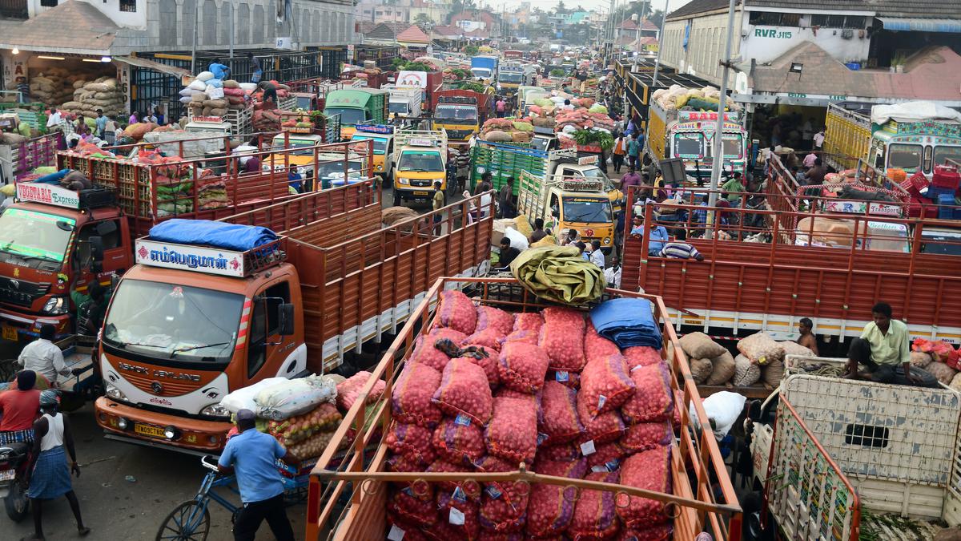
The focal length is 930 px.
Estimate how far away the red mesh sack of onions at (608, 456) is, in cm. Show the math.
Endpoints: (587, 457), (625, 457)
Real size ≈ 25.5 cm
Size in pixels = 625 - 587 = 38 px
Depth = focal length · real size / size in pixels = 930 · 25.5 / 38 = 624.1 cm
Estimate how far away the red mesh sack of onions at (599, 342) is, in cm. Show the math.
Endpoints: (591, 322), (591, 361)
Real size ≈ 29.0 cm
Size in pixels = 361 - 322 = 39 px
Depth = focal length · real size / size in pixels = 930 · 29.0 / 39 = 691.5 cm
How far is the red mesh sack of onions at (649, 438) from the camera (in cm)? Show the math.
Endpoints: (618, 443), (672, 429)
Real size ≈ 36.1 cm
Size in pixels = √((672 - 618)² + (443 - 429)²) = 56 px
Depth = focal length · real size / size in pixels = 930 · 36.1 / 56 = 599.5 cm
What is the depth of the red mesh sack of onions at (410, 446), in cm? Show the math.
Endpoints: (386, 438), (435, 455)
Real size ≈ 32.8 cm
Size in pixels = √((435 - 386)² + (455 - 438)²) = 52 px
Depth = focal length · real size / size in pixels = 930 · 32.8 / 52 = 586.6 cm
